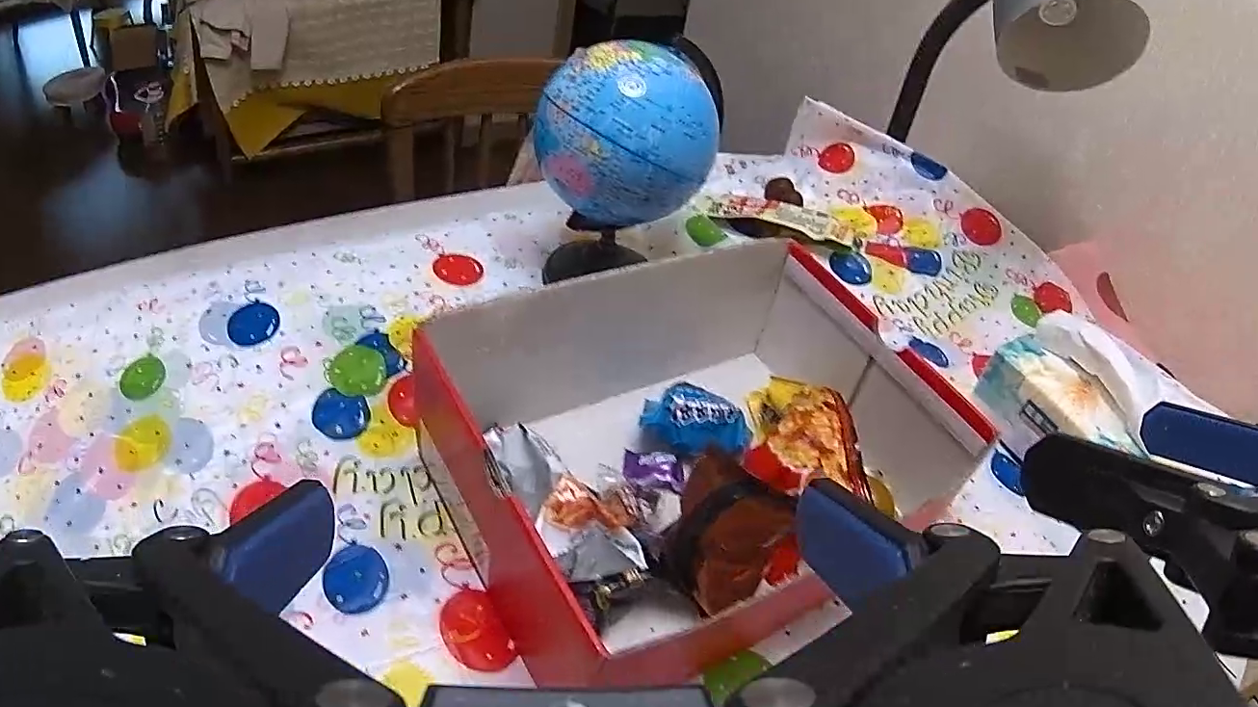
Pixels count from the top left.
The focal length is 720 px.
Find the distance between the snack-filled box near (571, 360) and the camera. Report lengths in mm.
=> approx. 466 mm
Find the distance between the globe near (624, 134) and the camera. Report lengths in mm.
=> approx. 473 mm
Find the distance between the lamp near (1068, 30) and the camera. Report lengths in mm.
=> approx. 458 mm
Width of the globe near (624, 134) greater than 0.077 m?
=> yep
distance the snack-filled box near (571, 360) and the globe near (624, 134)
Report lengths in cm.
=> approx. 15.5 cm
